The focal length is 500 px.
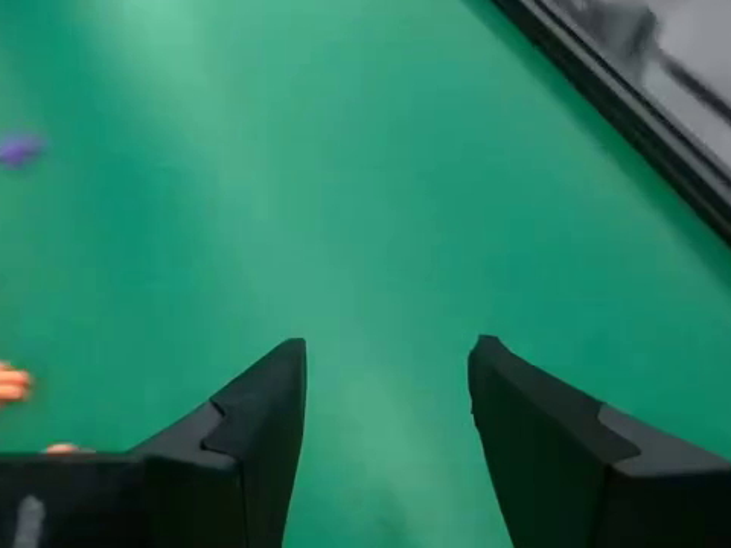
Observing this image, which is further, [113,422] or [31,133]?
[31,133]

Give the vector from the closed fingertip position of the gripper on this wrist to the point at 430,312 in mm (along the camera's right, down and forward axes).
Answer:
(27, 1, 139)

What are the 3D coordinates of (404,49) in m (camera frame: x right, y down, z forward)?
(0.027, -0.159, 0.350)

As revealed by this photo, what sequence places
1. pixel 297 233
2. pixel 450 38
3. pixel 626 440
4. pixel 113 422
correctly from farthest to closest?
pixel 450 38 → pixel 297 233 → pixel 113 422 → pixel 626 440

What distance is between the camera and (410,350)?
23.8cm

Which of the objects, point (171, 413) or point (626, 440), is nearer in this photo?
point (626, 440)

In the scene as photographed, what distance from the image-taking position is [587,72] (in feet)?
1.023

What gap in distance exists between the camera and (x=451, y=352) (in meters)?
0.238

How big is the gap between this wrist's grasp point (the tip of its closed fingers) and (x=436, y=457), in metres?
0.123

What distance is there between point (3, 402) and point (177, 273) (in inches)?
3.76

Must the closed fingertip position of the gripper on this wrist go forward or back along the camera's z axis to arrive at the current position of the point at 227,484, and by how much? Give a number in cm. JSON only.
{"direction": "back", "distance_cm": 5.4}

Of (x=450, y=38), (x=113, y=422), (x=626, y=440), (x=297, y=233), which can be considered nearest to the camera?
(x=626, y=440)

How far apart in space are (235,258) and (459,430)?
14.1 cm

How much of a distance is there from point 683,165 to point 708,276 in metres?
0.062

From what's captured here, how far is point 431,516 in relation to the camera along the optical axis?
202 mm

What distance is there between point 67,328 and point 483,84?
0.948 feet

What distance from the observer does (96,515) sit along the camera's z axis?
35mm

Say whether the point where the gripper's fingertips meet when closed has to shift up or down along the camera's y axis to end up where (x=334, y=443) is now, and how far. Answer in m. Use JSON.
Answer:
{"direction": "down", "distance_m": 0.056}

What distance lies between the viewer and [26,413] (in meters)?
0.211

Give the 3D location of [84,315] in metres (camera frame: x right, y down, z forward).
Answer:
(-0.141, 0.021, 0.240)

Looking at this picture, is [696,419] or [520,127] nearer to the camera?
[696,419]

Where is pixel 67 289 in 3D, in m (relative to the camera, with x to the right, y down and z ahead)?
(-0.154, 0.008, 0.246)

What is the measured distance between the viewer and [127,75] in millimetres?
325

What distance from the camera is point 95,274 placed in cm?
25.1

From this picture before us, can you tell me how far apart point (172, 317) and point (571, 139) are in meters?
0.254

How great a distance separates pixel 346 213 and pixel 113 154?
14.6cm

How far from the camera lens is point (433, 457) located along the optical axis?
21.4cm
